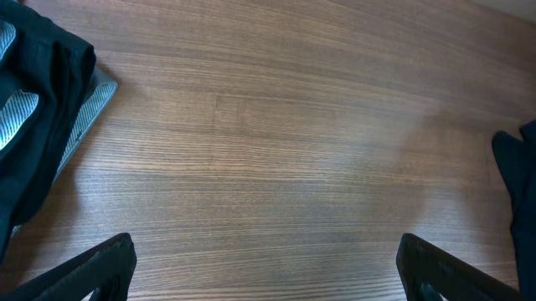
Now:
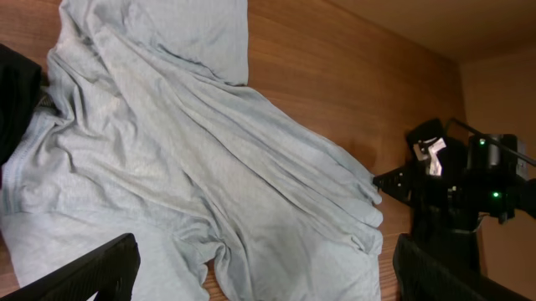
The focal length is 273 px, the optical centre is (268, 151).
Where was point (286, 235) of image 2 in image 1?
[362, 250]
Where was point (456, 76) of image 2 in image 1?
out of view
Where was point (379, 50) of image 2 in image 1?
[472, 30]
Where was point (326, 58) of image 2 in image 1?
[403, 41]
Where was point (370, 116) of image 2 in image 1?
[465, 108]
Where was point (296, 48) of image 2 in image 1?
[367, 31]
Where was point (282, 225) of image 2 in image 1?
[356, 237]
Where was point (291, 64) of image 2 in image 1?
[361, 50]
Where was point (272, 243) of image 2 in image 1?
[344, 259]
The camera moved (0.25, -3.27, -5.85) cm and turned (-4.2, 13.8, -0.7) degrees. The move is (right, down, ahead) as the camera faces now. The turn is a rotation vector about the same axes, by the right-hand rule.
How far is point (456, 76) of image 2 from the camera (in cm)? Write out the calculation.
In image 1: out of view, so can't triangulate
Estimated depth ≈ 86.5 cm
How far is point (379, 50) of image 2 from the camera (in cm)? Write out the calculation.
In image 1: (472, 30)
Lens distortion: small
Without the rotation = (472, 30) rotated by (4.2, -13.8, 0.7) degrees = (390, 25)
Shift in y = 25 − 50 = -25 px
Pixels from centre = 25 − 151 = -126 px
Depth = (focal length × move down − pixels from centre × move ahead) / shift = (273 × (-3.27) − (-126) × (-5.85)) / (-25) = (-892.71 − 737.1) / (-25) = -1629.81 / (-25) = 65.2 cm
